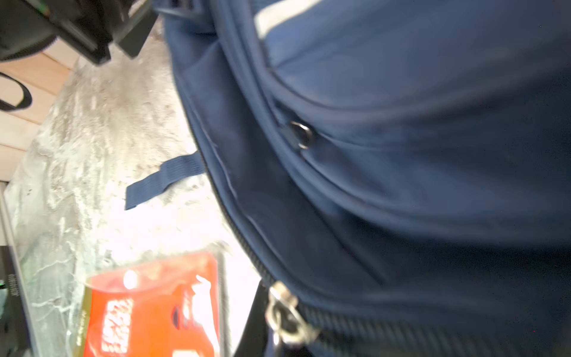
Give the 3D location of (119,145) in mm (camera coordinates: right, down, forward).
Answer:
(-194, -34, 254)

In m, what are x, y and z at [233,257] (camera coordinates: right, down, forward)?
(-0.028, 0.056, 0.144)

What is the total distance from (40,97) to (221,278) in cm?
61.3

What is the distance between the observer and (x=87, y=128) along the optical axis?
1.017 feet

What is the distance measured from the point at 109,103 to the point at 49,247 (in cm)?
20.1

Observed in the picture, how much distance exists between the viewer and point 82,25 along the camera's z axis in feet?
0.53

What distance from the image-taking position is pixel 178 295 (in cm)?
14.9

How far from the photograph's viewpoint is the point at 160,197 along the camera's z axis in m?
0.20

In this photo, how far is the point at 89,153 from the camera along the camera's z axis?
11.22 inches

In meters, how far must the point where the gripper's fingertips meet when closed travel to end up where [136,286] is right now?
0.14

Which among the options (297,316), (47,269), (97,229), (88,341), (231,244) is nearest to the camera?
(297,316)

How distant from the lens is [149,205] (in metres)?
0.20

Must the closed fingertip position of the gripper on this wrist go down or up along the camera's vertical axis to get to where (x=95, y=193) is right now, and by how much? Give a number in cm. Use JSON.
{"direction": "up", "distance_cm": 2.8}

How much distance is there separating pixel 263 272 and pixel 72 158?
14.69 inches

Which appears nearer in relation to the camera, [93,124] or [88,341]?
[88,341]

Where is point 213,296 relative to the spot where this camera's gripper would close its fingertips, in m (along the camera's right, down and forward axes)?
(-0.039, 0.028, 0.044)

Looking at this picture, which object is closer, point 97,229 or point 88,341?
point 88,341

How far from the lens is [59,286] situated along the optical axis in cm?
23.3

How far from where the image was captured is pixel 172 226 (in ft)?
0.59

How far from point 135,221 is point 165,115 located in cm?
11.1

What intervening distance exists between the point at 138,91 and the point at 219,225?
0.23 m

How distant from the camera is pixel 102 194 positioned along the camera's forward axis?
0.24m

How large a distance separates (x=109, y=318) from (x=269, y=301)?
0.18 m

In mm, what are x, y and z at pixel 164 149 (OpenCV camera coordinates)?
(-113, -25, 212)

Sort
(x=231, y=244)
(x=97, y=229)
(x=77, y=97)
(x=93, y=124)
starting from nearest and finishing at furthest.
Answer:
(x=231, y=244), (x=97, y=229), (x=93, y=124), (x=77, y=97)

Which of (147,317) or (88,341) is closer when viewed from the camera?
(147,317)

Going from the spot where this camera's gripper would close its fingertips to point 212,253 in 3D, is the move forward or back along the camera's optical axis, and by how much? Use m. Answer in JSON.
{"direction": "forward", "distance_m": 0.059}
